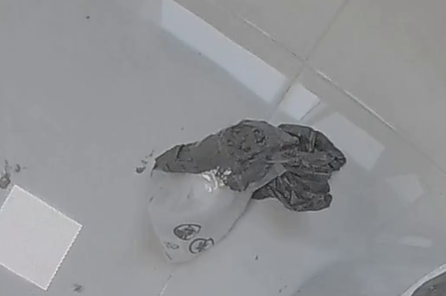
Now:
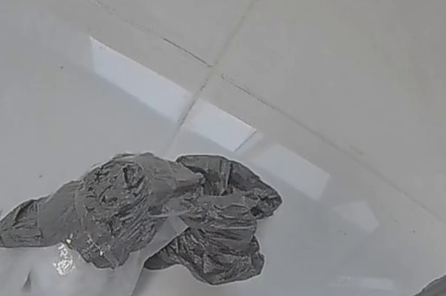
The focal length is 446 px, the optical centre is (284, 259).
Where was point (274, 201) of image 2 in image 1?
[341, 161]
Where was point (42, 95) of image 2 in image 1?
[186, 72]
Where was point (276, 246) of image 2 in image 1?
[340, 193]
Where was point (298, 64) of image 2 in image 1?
[366, 62]
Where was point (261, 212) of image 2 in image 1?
[333, 167]
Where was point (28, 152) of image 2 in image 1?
[175, 111]
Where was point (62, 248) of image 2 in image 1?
[208, 175]
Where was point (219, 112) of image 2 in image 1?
[309, 94]
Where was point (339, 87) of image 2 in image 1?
[395, 81]
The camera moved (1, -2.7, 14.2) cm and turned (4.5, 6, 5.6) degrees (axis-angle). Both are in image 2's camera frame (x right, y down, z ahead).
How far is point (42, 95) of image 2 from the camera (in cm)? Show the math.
In image 1: (186, 72)
Lens distortion: too large to triangulate
Depth by eye ≈ 27.4 cm
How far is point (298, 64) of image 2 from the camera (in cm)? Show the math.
In image 1: (366, 62)
Lens distortion: too large to triangulate
Depth by eye ≈ 34.6 cm
